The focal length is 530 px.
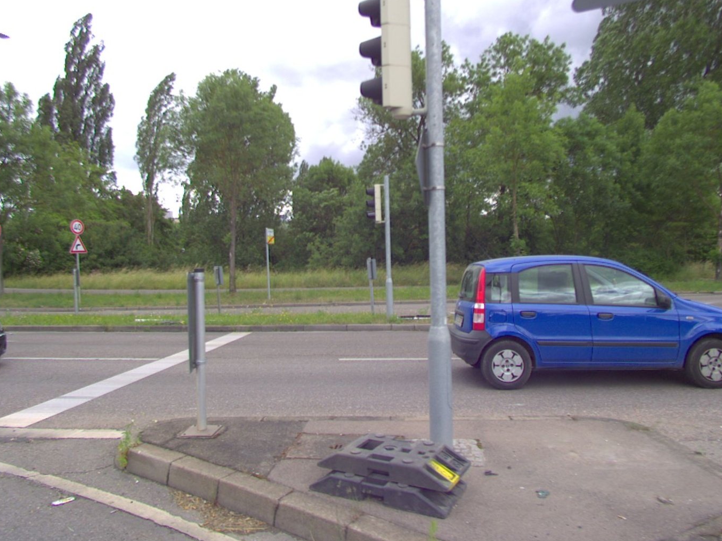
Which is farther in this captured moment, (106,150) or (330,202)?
(106,150)

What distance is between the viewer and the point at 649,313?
6.03 meters

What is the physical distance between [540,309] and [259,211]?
46072 millimetres

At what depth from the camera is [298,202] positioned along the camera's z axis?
45751 mm

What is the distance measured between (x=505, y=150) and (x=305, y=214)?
28.2m

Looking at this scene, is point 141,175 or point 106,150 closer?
point 141,175

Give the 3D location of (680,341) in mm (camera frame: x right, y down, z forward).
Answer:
(3683, 789, 6264)

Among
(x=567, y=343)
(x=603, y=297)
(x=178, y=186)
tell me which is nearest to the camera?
(x=567, y=343)

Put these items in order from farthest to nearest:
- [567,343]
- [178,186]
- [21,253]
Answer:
[21,253], [178,186], [567,343]

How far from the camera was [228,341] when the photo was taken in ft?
36.1

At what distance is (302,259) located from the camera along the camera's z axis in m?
49.6

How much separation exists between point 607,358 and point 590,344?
23 cm

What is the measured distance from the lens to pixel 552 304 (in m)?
6.11

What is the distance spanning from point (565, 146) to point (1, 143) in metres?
24.0

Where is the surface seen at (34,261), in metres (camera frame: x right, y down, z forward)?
(-23.12, -0.60, 36.93)

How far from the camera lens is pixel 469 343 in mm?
6116

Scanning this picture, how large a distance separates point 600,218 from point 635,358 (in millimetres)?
27539

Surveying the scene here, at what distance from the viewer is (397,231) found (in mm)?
34288

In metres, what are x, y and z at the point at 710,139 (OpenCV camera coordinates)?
(15.83, -5.79, 24.57)

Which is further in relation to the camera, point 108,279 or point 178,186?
point 108,279

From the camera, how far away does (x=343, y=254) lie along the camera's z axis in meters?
34.2

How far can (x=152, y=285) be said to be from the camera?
30548 mm

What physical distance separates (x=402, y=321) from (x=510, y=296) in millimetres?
5900
